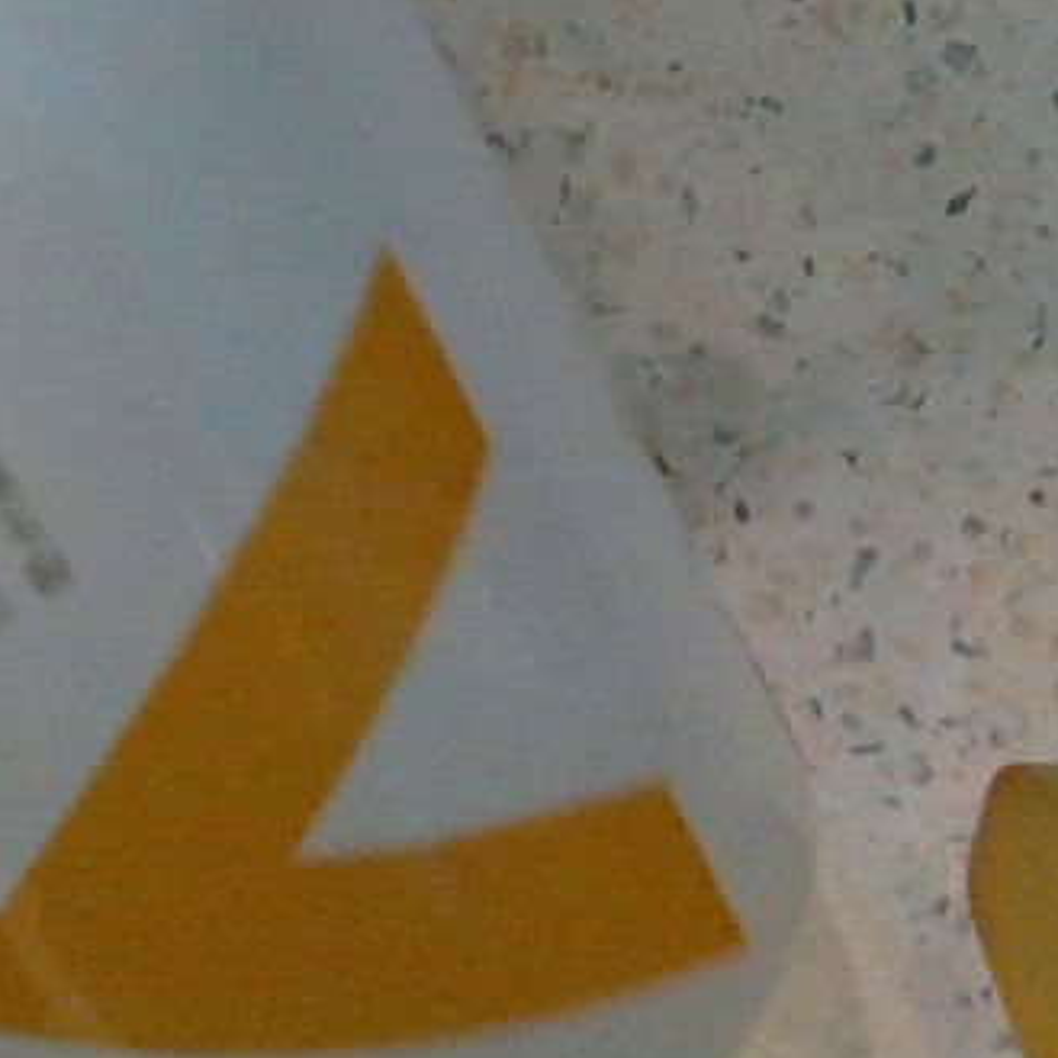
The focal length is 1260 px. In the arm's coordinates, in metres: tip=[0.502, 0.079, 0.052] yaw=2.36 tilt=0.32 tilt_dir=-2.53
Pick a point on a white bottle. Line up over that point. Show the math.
White bottle: at (62, 387)
Where the gripper would land: (377, 834)
Offset right in the picture ≈ -0.017 m
Offset up in the picture ≈ 0.038 m
Picture right, in the arm's axes = (cos(yaw), sin(yaw)) = (cos(2.36), sin(2.36)) = (-0.710, 0.704)
Picture up, in the arm's axes = (-sin(yaw), cos(yaw)) = (-0.704, -0.710)
Move = offset right × picture right + offset up × picture up = -0.017 × (-0.710, 0.704) + 0.038 × (-0.704, -0.710) = (-0.015, -0.039) m
New position = tip + move = (0.502, 0.079) + (-0.015, -0.039) = (0.487, 0.040) m
Length of the move = √((-0.015)² + (-0.039)²) = 0.042 m
Lined up to begin with (within 0.02 m)? 0.042 ≥ 0.02, so no
